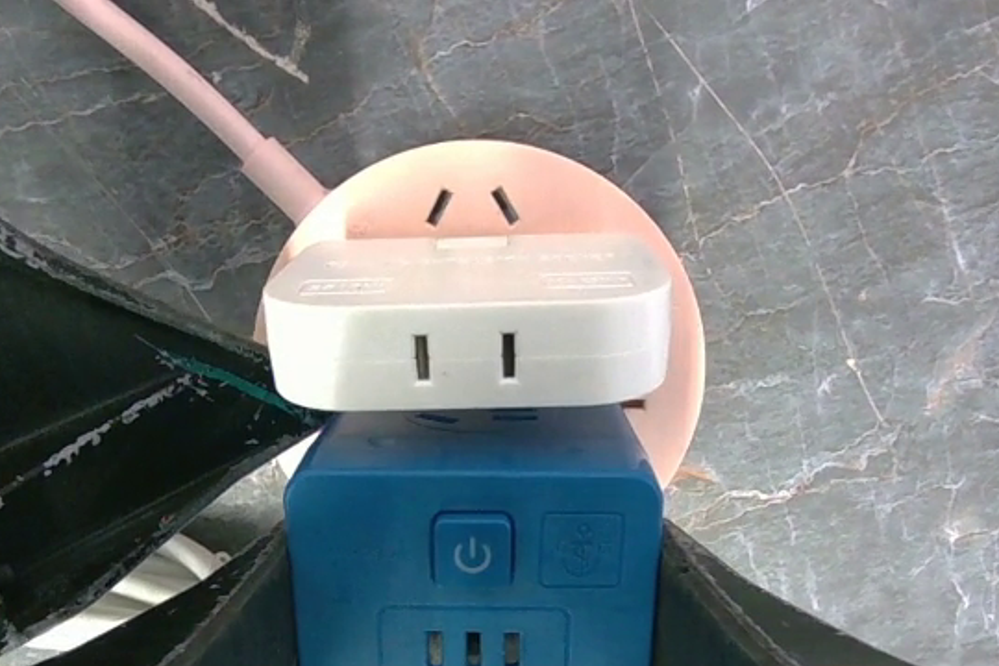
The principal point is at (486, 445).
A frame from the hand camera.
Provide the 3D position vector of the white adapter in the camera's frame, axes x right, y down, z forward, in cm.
(-0.1, -1.7, 11.2)
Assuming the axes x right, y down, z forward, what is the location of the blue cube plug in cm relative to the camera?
(-0.1, 1.1, 11.8)
